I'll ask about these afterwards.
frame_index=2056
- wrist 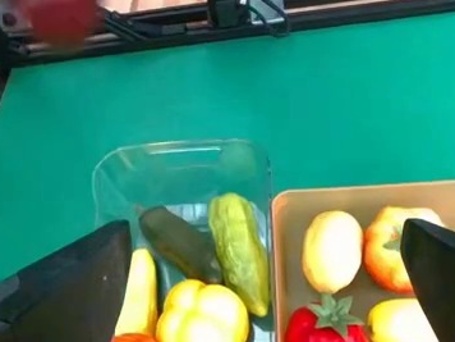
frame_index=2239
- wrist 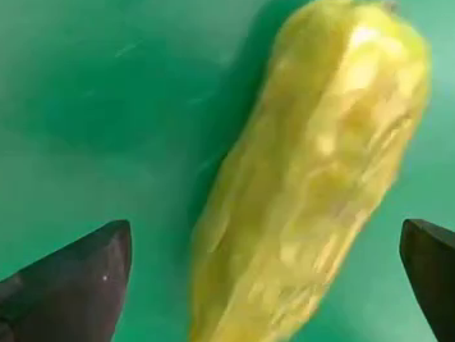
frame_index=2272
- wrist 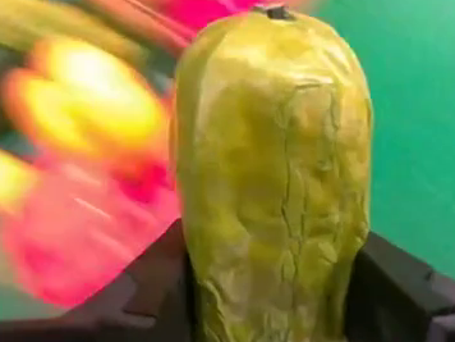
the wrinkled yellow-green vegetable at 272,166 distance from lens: 0.075 m.
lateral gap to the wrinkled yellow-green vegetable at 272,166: Left: 0.004 m.
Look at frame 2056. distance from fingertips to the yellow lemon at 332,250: 0.287 m.
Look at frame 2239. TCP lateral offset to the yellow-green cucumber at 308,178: Right: 0.010 m.
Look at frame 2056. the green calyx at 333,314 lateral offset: Right: 0.071 m.
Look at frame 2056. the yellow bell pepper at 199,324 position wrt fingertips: Left: 0.039 m; down: 0.176 m; forward: 0.166 m.
